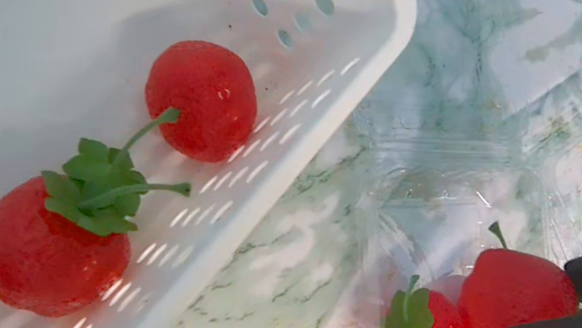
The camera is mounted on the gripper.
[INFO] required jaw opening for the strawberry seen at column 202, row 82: 39 mm
